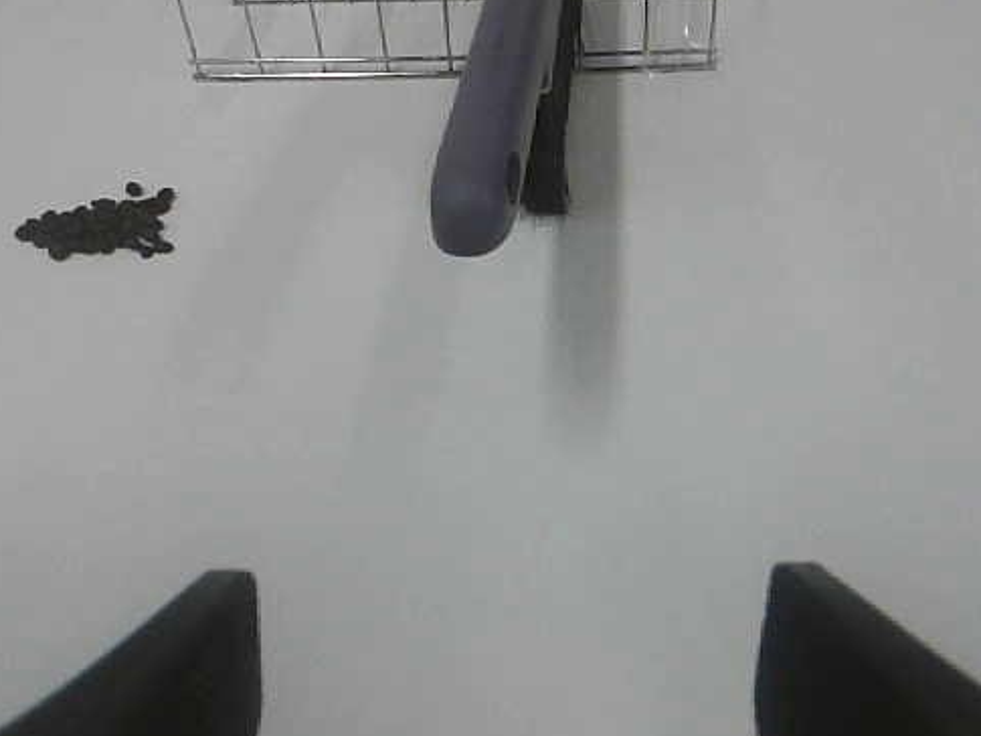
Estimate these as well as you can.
how much up/down does the arm need to go, in the tool frame, to face the brush handle at pixel (x=498, y=106) straight on
A) up by 3.5 centimeters
B) down by 3.5 centimeters

A

How far forward until the jaws are level with the brush handle at pixel (x=498, y=106)?
A) 45.3 centimeters
B) 81.0 centimeters
C) 144.7 centimeters
D) 25.4 centimeters

D

